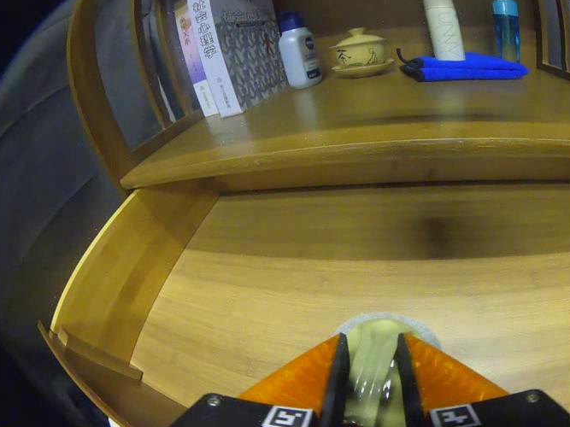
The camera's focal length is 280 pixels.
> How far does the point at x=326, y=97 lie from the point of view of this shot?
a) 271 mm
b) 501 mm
a
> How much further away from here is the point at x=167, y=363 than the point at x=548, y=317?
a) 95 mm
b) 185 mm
a
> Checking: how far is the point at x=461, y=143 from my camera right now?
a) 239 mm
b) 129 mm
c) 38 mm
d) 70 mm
b
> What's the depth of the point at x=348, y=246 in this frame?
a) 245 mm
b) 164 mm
a
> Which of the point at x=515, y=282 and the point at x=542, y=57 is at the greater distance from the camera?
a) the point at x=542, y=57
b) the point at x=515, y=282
a
